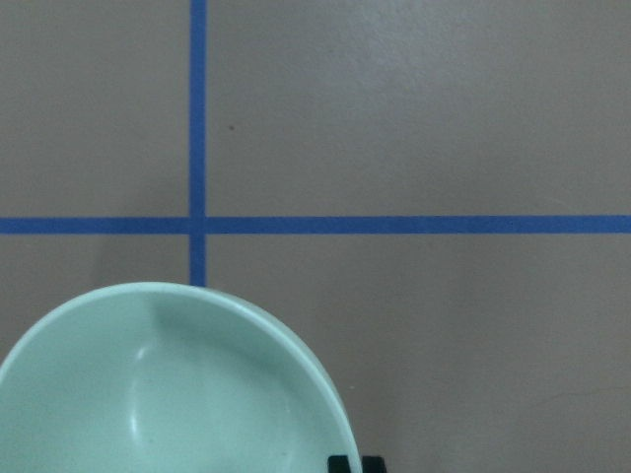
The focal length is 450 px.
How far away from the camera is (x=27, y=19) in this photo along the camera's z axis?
0.28 meters

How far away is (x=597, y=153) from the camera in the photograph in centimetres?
25.2

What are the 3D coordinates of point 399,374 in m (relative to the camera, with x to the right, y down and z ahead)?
(0.047, 0.078, 0.254)

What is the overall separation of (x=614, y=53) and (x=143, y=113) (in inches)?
10.66

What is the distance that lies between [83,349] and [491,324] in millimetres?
203

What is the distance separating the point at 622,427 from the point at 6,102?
0.40 m

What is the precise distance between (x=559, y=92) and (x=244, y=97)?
0.18 metres

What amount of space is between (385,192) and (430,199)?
0.084 ft

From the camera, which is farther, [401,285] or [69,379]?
[401,285]

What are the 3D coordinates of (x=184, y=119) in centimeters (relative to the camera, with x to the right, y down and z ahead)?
(-7.7, -6.8, 26.7)

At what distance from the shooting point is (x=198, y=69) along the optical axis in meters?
0.27

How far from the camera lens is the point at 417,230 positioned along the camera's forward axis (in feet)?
0.84

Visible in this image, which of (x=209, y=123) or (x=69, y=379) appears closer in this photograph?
(x=69, y=379)

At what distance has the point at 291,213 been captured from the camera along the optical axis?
0.26 metres

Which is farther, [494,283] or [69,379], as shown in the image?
[494,283]

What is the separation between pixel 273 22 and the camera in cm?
26.5

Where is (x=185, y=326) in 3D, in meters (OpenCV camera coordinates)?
(-0.056, 0.040, 0.198)

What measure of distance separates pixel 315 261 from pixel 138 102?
141mm

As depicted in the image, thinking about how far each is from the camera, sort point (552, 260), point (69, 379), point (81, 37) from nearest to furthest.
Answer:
point (69, 379) → point (552, 260) → point (81, 37)

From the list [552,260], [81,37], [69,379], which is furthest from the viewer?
[81,37]

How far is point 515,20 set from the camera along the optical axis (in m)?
0.26

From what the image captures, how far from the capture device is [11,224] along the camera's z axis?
272 mm

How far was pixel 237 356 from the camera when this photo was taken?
7.98 inches
